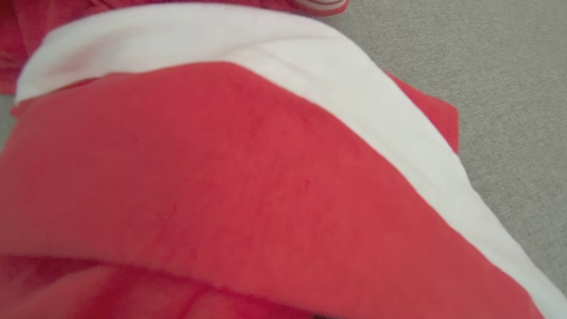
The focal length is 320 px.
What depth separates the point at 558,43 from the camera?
21.3 centimetres

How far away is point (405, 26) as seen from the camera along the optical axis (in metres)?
0.18

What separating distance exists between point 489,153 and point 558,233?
0.05 metres

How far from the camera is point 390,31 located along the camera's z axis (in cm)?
17.4

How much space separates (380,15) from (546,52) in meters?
0.13

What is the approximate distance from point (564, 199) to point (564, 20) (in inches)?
6.60

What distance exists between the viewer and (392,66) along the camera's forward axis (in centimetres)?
16.3

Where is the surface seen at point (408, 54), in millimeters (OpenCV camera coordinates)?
(69, -59, 170)

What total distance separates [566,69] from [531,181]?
0.11 m

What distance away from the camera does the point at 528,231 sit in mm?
142

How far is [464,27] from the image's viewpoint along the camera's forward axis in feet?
0.63

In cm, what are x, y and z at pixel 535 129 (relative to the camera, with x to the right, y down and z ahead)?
(14.6, -1.7, 17.1)

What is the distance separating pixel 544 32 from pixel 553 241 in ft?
0.54

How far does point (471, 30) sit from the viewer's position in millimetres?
193

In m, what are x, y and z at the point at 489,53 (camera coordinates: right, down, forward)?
(0.130, -0.067, 0.187)

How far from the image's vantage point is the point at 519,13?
0.21 metres

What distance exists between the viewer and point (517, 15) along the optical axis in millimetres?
214
